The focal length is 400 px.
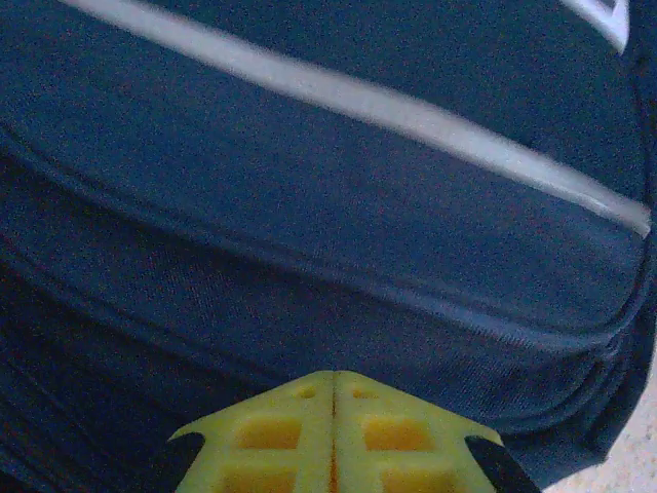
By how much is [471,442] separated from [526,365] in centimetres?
7.9

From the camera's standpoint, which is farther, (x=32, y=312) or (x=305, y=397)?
(x=32, y=312)

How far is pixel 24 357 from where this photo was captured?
0.108m

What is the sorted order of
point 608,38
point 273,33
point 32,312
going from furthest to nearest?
point 608,38 → point 273,33 → point 32,312

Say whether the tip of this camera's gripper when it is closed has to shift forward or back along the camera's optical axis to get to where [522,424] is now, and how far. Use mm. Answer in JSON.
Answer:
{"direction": "forward", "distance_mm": 37}

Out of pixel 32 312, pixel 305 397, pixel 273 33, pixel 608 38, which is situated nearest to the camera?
pixel 305 397

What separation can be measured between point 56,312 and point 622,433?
0.268 meters

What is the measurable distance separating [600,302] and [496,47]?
0.338ft

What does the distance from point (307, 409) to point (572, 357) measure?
0.356 feet

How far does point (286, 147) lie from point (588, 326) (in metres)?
0.114

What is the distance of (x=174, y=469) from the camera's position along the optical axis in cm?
5.5

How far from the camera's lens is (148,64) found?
118mm

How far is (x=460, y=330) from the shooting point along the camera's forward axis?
0.117 meters

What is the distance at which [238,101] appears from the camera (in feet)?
0.399

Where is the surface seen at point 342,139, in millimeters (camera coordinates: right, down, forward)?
(4, -34, 126)

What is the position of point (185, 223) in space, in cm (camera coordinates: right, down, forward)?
(-3.8, -0.6, 10.6)

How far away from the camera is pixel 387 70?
0.138 metres

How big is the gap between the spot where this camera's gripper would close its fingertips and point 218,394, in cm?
3.9

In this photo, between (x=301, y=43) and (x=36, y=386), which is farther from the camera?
(x=301, y=43)

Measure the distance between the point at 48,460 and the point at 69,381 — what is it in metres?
0.020

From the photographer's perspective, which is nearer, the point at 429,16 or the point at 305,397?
the point at 305,397

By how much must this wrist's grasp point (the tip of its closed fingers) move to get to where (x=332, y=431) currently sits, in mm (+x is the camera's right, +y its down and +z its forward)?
(-1, -4, -28)

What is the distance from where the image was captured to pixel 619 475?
207 millimetres

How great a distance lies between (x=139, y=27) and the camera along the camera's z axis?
11.9 centimetres

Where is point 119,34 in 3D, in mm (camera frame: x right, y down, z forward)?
(-62, -63, 118)

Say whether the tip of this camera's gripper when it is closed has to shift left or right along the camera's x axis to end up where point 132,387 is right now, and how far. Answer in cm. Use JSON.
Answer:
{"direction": "left", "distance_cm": 5.6}

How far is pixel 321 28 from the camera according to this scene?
13.5cm
